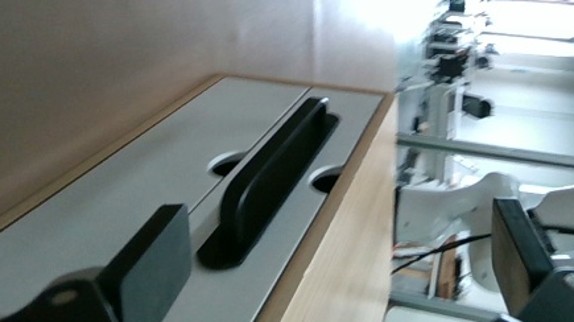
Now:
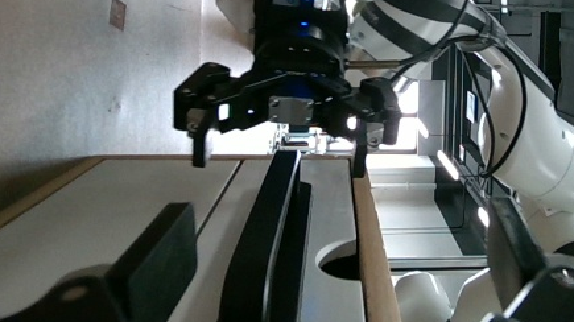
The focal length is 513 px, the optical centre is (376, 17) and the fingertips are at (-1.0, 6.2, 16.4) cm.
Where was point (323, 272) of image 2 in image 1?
[311, 185]
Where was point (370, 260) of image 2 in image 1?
[339, 184]
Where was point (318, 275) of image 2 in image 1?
[304, 188]
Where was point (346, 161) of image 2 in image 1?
[382, 96]
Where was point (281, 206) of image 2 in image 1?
[283, 141]
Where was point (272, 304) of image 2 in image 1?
[248, 208]
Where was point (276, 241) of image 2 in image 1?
[265, 168]
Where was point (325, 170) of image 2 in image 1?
[361, 103]
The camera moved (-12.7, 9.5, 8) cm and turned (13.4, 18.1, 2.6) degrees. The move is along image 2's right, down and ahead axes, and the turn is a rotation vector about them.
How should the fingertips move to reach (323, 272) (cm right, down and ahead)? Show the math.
Match in image 1: (311, 185)
Lens distortion: small
Corrected for the turn = (311, 185) rotated by (-13.4, -18.1, -2.6) degrees = (126, 367)
Shift in x = 126 - 323 = -197 px
Pixels from centre = 126 - 376 = -250 px
Depth = (focal length × move right - pixels from centre × move ahead) / shift = (513 × (-12.7) - (-250) × 8) / (-197) = (-6515.1 - (-2000)) / (-197) = -4515.1 / (-197) = 22.9 cm
Right of the camera = (x - centre x) × depth / focal length = (323 - 376) × 22.9 / 513 = -2.4 cm
Down from the camera = (y - centre y) × depth / focal length = (272 - 17) × 22.9 / 513 = 11.4 cm
From the fingertips = (right, down, depth) - fingertips = (-2.4, 11.4, 22.9) - (-1.0, 6.2, 16.4) = (-1.4, 5.2, 6.5) cm
Between the fingers? no
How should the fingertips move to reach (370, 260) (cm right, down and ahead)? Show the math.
Match in image 1: (339, 184)
Lens distortion: small
Corrected for the turn = (339, 184) rotated by (-13.4, -18.1, -2.6) degrees = (163, 358)
Shift in x = 163 - 370 = -207 px
Pixels from centre = 163 - 376 = -213 px
Depth = (focal length × move right - pixels from centre × move ahead) / shift = (513 × (-12.7) - (-213) × 8) / (-207) = (-6515.1 - (-1704)) / (-207) = -4811.1 / (-207) = 23.2 cm
Right of the camera = (x - centre x) × depth / focal length = (370 - 376) × 23.2 / 513 = -0.3 cm
Down from the camera = (y - centre y) × depth / focal length = (260 - 17) × 23.2 / 513 = 11.0 cm
From the fingertips = (right, down, depth) - fingertips = (-0.3, 11.0, 23.2) - (-1.0, 6.2, 16.4) = (0.7, 4.8, 6.8) cm
Between the fingers? no
